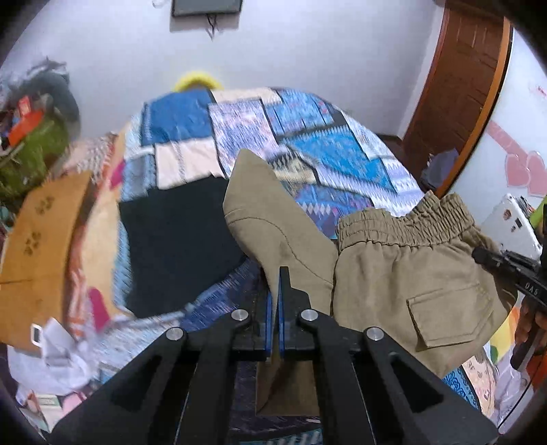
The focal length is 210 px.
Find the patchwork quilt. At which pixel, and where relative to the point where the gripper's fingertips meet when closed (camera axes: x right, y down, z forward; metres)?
(325, 151), offset (0.136, -0.223, 0.406)

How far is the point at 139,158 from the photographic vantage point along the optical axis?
1.375ft

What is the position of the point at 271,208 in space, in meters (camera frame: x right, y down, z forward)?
(-0.002, -0.008, 0.143)

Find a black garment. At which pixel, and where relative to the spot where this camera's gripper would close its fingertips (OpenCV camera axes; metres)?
[178, 240], offset (-0.166, -0.002, 0.203)

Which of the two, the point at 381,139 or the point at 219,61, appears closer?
the point at 219,61

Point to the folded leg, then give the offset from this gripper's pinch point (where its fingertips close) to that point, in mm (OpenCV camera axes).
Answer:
[263, 212], offset (-7, -40, 6)

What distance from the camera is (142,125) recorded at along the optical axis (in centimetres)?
46.6

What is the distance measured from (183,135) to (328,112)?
443 mm

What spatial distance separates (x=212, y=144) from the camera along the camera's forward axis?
512 millimetres

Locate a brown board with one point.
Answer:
[38, 246]

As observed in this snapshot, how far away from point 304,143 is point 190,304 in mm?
484

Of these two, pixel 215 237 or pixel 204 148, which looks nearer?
pixel 215 237

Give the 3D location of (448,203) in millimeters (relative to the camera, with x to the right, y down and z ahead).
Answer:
(220, -23, 201)

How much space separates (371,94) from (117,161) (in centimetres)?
202.6

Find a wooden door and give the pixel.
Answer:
(465, 96)

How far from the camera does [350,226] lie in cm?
21.6

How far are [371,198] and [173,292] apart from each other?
387 millimetres

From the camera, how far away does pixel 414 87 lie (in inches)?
62.04

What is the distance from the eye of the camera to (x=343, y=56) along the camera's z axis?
1.206 meters

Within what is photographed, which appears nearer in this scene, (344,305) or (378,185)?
(344,305)

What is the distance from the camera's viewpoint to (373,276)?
173 millimetres

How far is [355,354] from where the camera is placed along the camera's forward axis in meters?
0.062
